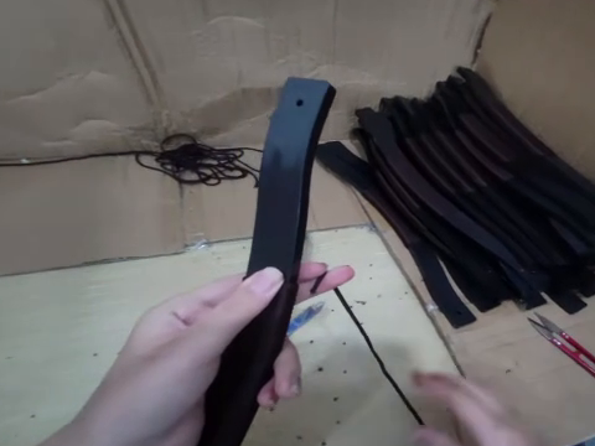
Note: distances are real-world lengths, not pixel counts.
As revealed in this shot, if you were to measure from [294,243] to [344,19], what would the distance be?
44.2 cm

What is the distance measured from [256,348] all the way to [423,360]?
0.224 m

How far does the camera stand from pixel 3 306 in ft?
1.351

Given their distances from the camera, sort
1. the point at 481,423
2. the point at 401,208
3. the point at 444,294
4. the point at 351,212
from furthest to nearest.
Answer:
the point at 351,212
the point at 401,208
the point at 444,294
the point at 481,423

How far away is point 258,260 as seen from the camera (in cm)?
20.2

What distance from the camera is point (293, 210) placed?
19.7cm

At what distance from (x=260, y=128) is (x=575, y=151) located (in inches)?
16.61

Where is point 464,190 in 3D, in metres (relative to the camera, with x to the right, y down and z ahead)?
(0.183, -0.049, 0.405)

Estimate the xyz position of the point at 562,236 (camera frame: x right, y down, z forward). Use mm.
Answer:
(254, 16, 327)

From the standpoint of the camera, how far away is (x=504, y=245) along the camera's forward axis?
1.191ft

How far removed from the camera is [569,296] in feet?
1.195

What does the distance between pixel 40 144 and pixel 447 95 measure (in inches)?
20.86

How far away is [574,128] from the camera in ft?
1.278

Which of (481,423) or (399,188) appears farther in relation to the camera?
(399,188)

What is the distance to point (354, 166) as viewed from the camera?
56.7cm

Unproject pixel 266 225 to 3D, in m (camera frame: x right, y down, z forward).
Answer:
(-0.014, 0.002, 0.203)

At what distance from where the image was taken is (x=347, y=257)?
454 mm

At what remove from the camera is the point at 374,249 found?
0.456m

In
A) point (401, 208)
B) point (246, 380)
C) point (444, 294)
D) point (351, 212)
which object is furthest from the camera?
point (351, 212)

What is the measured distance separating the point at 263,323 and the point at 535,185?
332 mm

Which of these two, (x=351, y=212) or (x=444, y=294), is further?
(x=351, y=212)

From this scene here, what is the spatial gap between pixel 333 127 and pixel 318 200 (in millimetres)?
183
